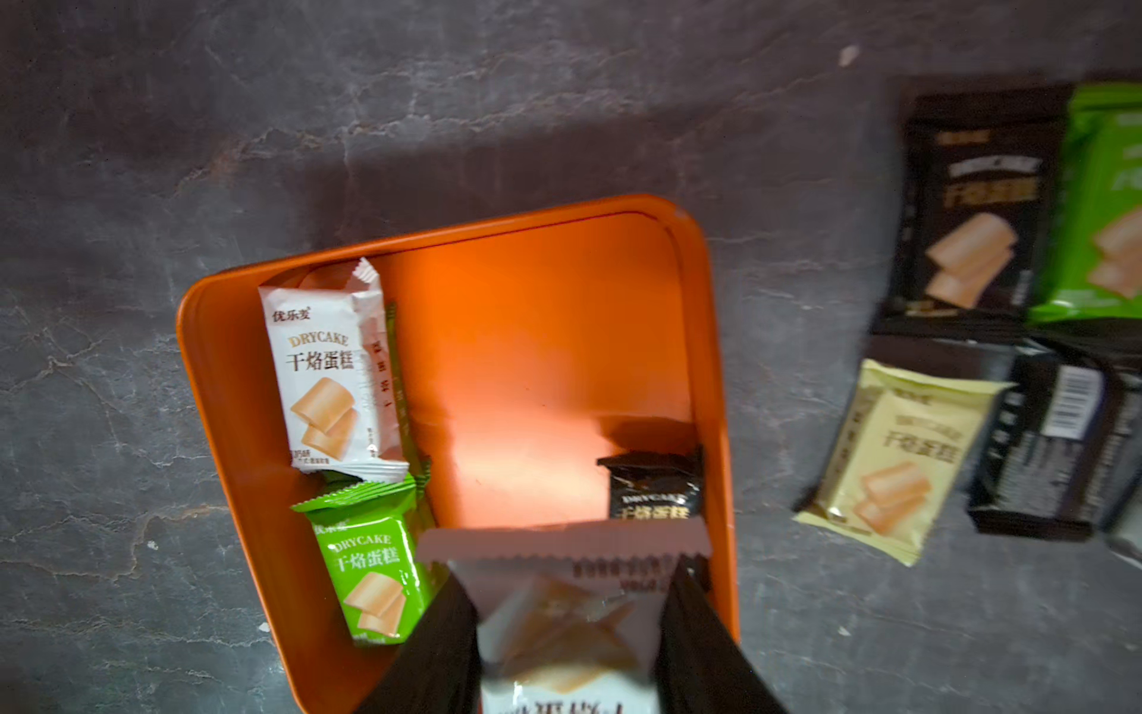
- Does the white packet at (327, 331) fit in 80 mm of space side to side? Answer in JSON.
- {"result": true}
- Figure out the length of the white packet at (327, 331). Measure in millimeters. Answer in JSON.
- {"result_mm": 76}
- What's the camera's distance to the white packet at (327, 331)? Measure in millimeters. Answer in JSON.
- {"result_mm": 164}
